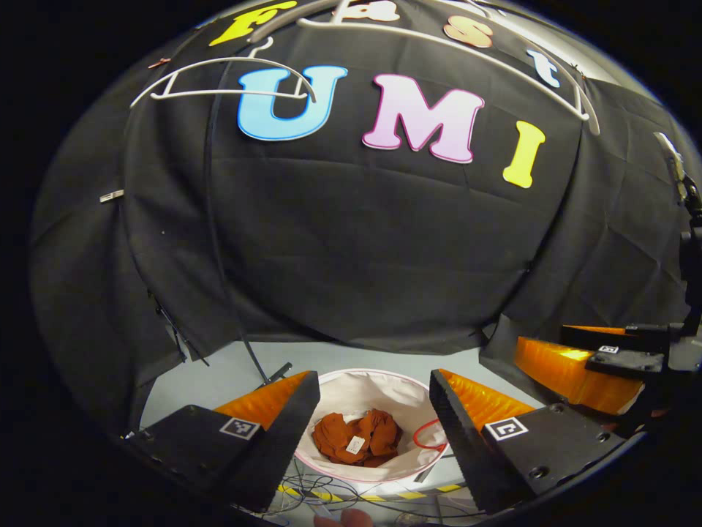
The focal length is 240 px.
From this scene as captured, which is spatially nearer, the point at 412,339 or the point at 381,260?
the point at 381,260

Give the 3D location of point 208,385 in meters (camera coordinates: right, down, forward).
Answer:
(-0.780, 0.714, 0.905)

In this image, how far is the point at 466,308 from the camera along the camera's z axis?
3.104 ft

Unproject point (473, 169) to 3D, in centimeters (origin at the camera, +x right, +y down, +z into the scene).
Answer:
(37.3, -33.7, 60.1)

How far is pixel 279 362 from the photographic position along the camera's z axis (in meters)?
1.039

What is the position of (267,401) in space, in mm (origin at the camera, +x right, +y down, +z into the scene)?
(-47, 83, 100)

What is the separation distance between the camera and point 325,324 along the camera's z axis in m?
0.933

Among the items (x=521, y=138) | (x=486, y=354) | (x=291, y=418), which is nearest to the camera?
(x=291, y=418)

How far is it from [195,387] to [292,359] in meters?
0.617

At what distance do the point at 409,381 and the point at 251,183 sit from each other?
2.405 ft

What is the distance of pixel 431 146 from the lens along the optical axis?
1.834ft

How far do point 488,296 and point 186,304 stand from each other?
1385 mm

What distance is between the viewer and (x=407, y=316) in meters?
0.923

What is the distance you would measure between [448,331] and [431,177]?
828 millimetres

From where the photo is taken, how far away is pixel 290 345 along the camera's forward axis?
3.637ft

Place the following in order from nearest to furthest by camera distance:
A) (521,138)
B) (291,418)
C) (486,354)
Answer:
1. (291,418)
2. (521,138)
3. (486,354)

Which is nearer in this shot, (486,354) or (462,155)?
(462,155)

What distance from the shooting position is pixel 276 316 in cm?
94.7

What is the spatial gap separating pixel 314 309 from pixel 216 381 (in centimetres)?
77.7

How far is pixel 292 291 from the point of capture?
823 millimetres

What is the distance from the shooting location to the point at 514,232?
740 millimetres

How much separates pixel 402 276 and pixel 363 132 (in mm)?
543

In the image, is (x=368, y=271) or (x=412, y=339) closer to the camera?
(x=368, y=271)
